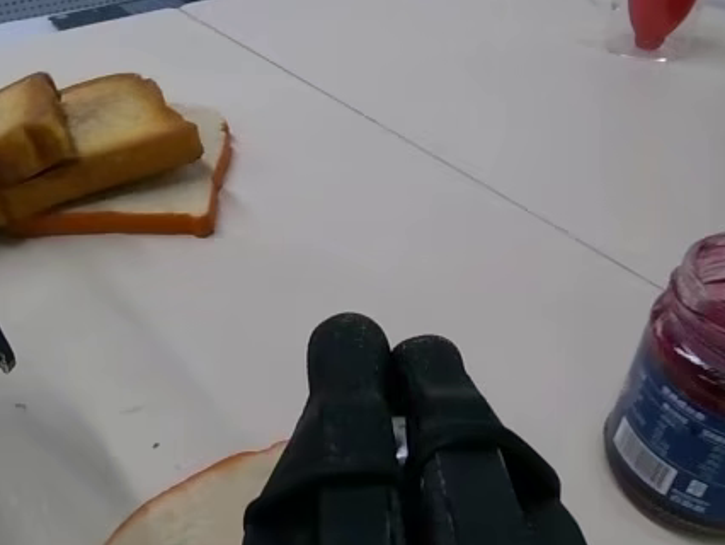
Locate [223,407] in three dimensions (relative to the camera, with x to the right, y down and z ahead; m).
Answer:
(-0.052, 0.051, 0.247)

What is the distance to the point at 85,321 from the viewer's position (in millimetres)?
286

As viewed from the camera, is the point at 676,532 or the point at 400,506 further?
the point at 676,532

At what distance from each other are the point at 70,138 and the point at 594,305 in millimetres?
261

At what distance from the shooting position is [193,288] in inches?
12.03

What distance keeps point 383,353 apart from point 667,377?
13.1 cm

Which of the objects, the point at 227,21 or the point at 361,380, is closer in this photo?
the point at 361,380

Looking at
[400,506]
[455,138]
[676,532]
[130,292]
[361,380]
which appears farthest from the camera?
[455,138]

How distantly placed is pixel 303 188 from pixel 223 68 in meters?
0.193

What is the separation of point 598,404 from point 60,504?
0.195 meters

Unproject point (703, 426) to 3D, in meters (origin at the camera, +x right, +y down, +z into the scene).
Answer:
(0.093, 0.043, 0.188)

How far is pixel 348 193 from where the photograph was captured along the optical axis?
1.228 feet

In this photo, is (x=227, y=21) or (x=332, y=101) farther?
(x=227, y=21)

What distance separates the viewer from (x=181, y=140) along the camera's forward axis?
0.350m

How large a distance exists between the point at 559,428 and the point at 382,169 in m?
0.199

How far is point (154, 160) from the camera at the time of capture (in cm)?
34.8

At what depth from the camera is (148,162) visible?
0.347m

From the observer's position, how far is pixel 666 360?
0.195 meters

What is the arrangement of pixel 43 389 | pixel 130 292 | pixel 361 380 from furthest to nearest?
pixel 130 292, pixel 43 389, pixel 361 380

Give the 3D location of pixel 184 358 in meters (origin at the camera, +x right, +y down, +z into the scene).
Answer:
(-0.073, 0.035, 0.268)

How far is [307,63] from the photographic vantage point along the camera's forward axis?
0.526 metres

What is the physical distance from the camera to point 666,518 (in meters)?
0.213
